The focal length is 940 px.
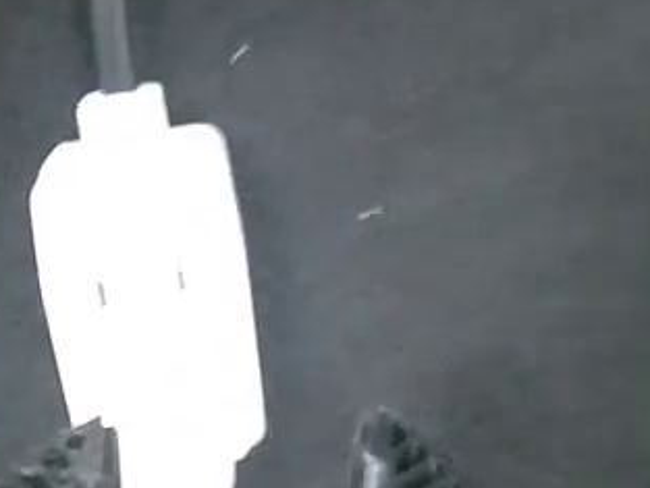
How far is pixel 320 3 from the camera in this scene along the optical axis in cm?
14.3

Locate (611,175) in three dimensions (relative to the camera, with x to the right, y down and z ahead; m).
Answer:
(0.045, -0.010, 0.159)

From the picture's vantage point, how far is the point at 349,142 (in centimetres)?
15.0

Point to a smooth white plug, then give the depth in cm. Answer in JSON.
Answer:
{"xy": [146, 289], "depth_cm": 13.4}

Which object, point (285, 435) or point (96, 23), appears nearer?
point (96, 23)

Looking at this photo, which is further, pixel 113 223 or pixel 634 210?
pixel 634 210

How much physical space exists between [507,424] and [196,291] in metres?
0.067

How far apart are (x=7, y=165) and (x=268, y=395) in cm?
5.9

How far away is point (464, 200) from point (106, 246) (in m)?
0.058

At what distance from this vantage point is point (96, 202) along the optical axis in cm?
13.8

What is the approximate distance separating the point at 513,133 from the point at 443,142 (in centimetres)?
1.1

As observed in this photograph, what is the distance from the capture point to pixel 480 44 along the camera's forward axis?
0.148 metres

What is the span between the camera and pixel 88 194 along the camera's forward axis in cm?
13.9

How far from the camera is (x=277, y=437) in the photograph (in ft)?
0.546

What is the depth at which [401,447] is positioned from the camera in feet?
0.400

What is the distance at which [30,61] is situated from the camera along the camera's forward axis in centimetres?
13.9

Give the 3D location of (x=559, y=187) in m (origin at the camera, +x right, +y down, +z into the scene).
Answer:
(0.037, -0.009, 0.158)
